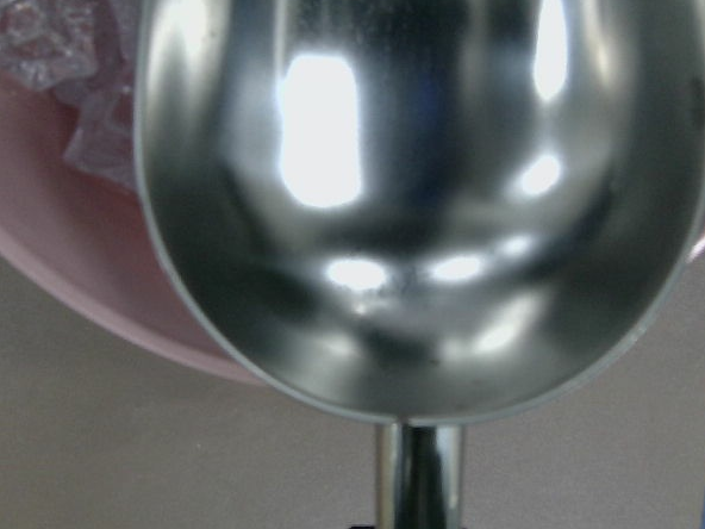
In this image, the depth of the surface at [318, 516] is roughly 232 mm.
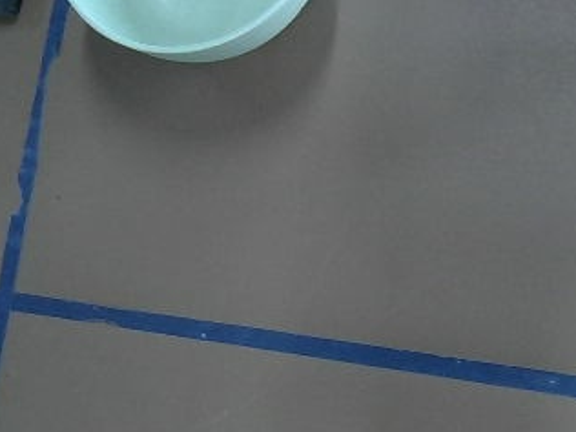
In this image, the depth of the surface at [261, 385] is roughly 406 mm.
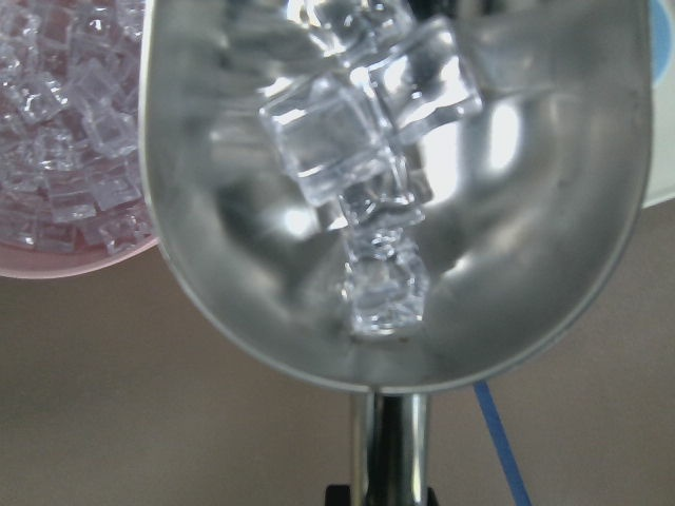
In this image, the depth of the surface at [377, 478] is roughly 101 mm.
